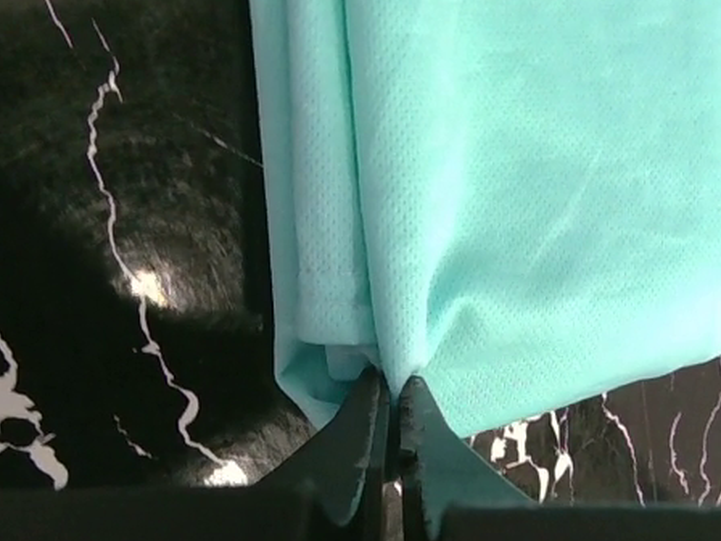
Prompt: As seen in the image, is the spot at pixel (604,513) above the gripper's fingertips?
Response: no

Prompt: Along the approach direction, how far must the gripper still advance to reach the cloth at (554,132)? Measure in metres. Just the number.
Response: 0.054

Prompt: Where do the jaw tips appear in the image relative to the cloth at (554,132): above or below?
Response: below

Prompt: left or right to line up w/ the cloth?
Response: right

